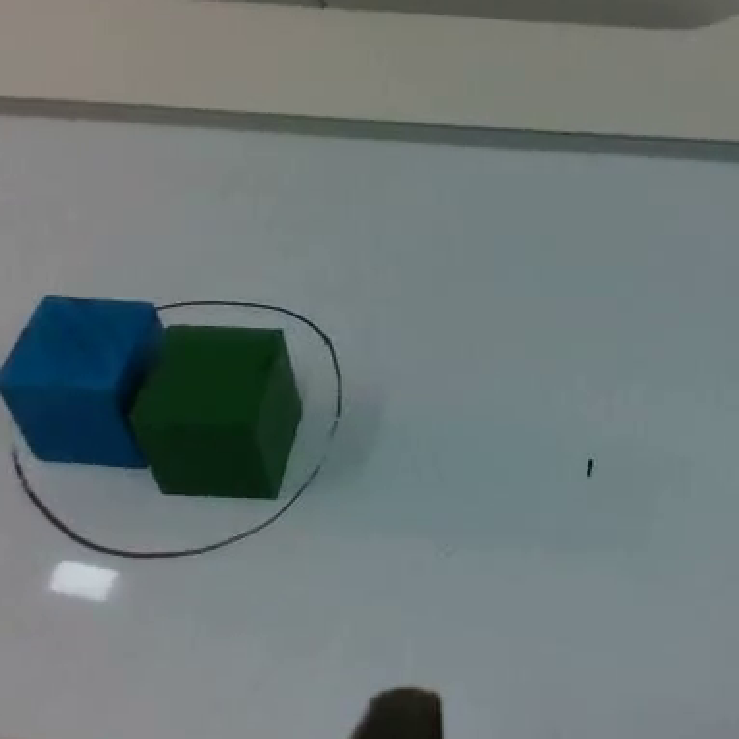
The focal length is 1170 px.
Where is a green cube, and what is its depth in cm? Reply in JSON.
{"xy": [217, 406], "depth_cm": 45.0}
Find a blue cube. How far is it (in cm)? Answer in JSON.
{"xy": [76, 367], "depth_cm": 46.7}
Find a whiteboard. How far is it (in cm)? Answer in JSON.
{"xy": [543, 305], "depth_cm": 55.2}
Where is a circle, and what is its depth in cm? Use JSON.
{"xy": [114, 512], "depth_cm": 48.6}
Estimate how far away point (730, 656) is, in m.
0.425
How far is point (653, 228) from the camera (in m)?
0.583
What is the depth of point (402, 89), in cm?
68.4
